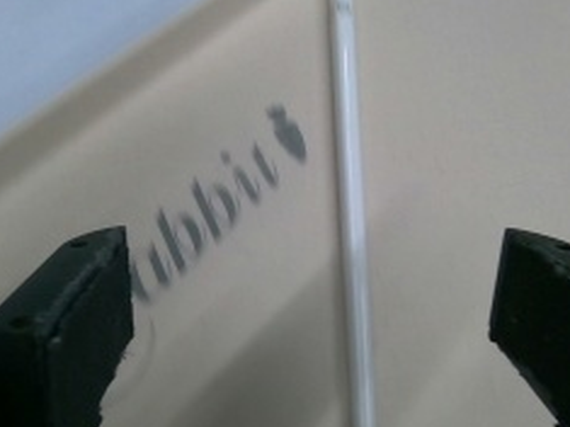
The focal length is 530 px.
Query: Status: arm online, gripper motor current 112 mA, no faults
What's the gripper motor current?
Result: 112 mA
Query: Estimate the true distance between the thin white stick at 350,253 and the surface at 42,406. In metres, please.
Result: 0.10m
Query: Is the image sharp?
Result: No, it's rather blurry
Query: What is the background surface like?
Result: Flat, beige, with printed lettering
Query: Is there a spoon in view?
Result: No, no spoon is visible
